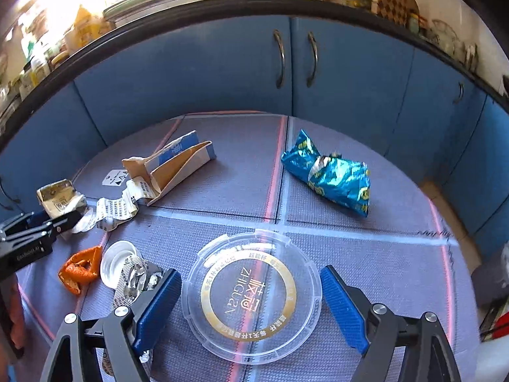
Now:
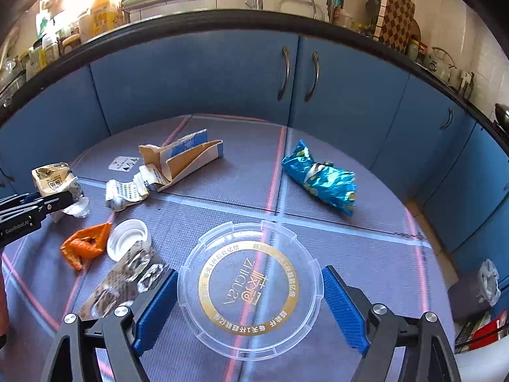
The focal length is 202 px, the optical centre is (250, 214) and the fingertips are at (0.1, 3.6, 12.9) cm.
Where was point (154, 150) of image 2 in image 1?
[139, 162]
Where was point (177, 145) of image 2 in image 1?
[163, 152]
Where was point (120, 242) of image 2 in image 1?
[112, 265]
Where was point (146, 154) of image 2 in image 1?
[131, 168]
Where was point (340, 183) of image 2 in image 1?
[351, 179]
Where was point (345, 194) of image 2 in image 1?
[358, 191]
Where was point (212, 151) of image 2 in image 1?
[202, 154]
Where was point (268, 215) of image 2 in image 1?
[268, 223]
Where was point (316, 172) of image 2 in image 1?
[321, 168]
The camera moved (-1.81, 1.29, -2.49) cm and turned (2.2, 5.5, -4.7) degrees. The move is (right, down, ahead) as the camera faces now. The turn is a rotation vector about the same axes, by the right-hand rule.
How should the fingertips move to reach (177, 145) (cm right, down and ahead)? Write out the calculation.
In image 1: (163, 152)
Lens distortion: large, but it has little effect on this depth
Corrected for the turn = (163, 152) rotated by (-2.2, -5.5, 4.7) degrees = (146, 150)
Shift in x = 146 - 177 = -31 px
Pixels from centre = 146 - 250 = -104 px
Depth = (focal length · move right - pixels from centre · move ahead) / shift = (202 · (-1.81) - (-104) · (-2.49)) / (-31) = (-365.62 - 258.96) / (-31) = -624.58 / (-31) = 20.1 cm
Right of the camera ≈ -8.0 cm
Down from the camera ≈ -7.6 cm
Offset = (right, down, depth) - fingertips = (-8.0, -7.6, 20.1) - (0.1, 3.6, 12.9) = (-8.1, -11.2, 7.2) cm
Between the fingers? no
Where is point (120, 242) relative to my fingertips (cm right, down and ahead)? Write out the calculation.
In image 1: (112, 265)
Lens distortion: too large to triangulate
Depth by eye ≈ 14.7 cm
Right of the camera ≈ -11.3 cm
Down from the camera ≈ 2.4 cm
Offset = (right, down, depth) - fingertips = (-11.3, 2.4, 14.7) - (0.1, 3.6, 12.9) = (-11.4, -1.2, 1.8) cm
Between the fingers? no
